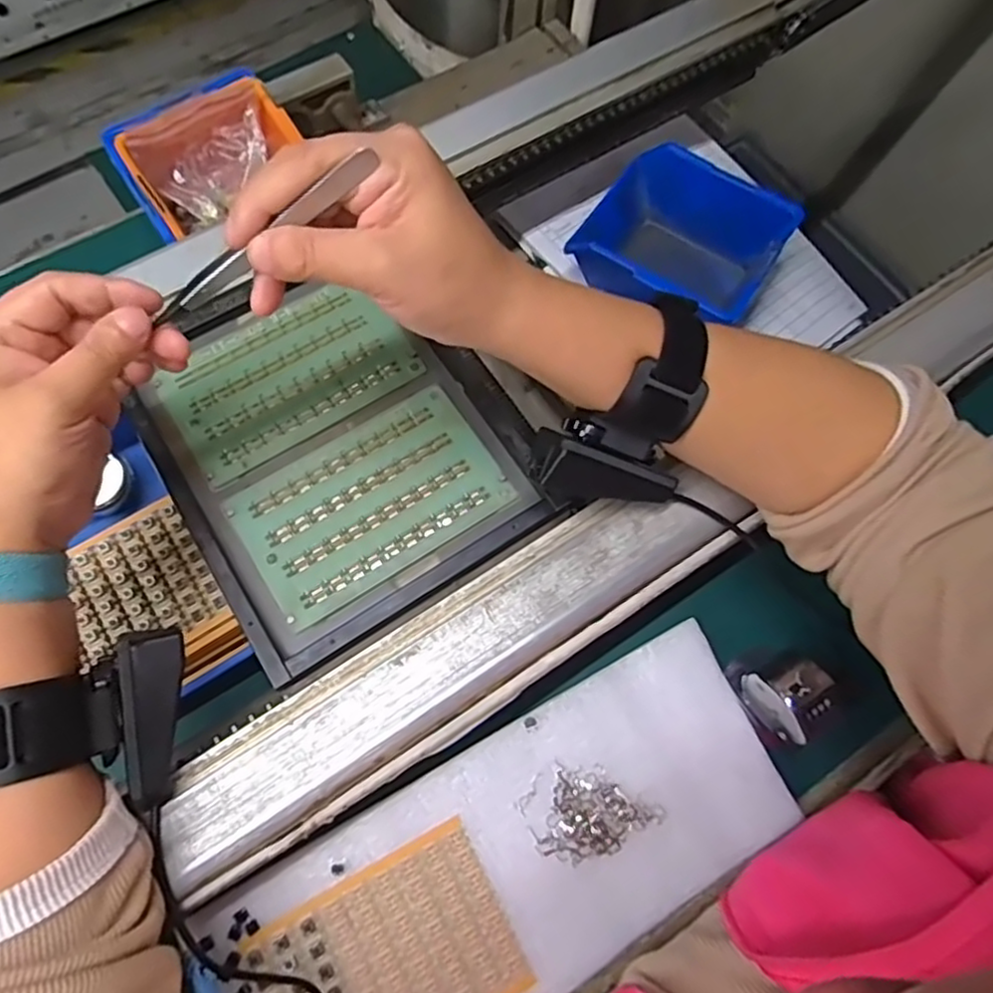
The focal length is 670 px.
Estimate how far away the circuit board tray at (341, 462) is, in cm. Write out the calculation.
Opposite edges: (193, 540), (478, 361)
True span ≈ 18.8 cm
Apparent span = √((478 - 193)² + (540 - 361)²) = 337 px
Distance = focal length · true span / apparent span = 670 · 18.8 / 337 = 37.4 cm
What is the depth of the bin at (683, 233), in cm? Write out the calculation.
Opposite edges: (601, 198), (765, 280)
True span ≈ 13.6 cm
Apparent span = √((765 - 601)² + (280 - 198)²) = 183 px
Distance = focal length · true span / apparent span = 670 · 13.6 / 183 = 49.8 cm
